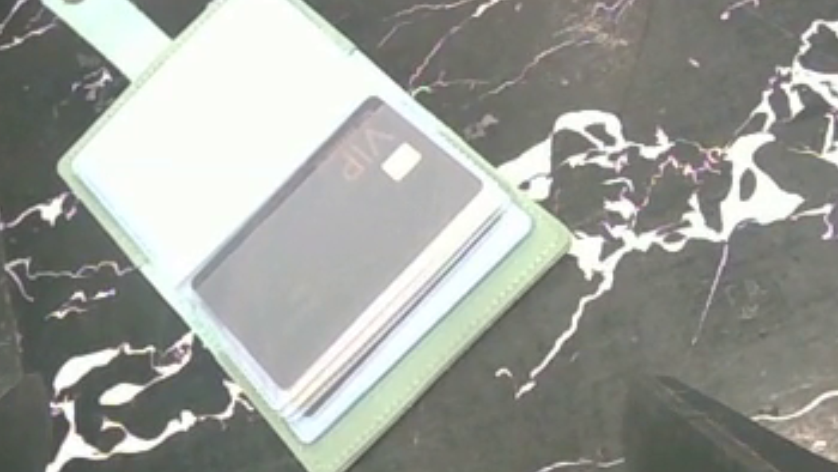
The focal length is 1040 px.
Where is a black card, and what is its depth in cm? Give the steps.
Pixel: (384, 188)
Endpoints: (237, 339), (430, 142)
Size in the image = sqrt((430 - 237)^2 + (339 - 142)^2) = 276 px
Actual size ≈ 8.5 cm
Depth = focal length * actual size / size in the image = 1040 * 8.5 / 276 = 32.0 cm
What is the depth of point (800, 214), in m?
0.287
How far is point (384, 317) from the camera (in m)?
0.306
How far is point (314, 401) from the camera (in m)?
0.306
